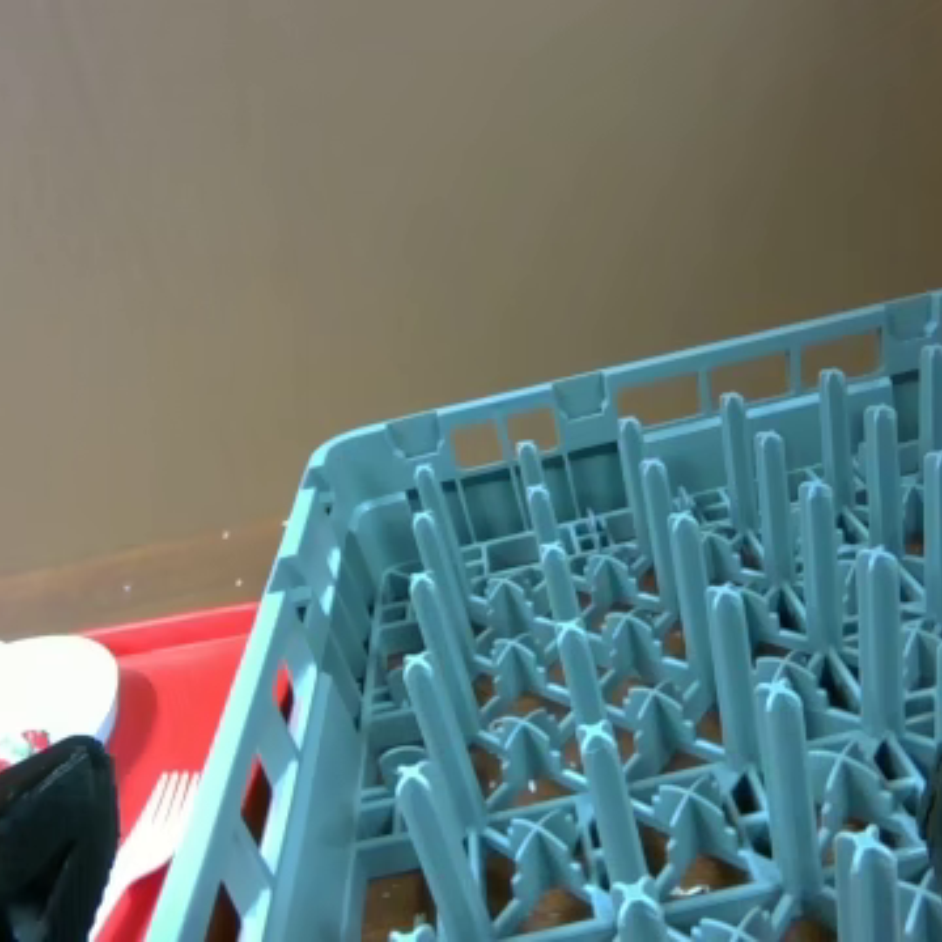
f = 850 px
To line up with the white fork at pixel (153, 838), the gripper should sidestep left.
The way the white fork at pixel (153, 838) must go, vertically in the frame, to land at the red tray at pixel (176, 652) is up.
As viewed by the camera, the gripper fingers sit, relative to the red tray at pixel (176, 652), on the right.
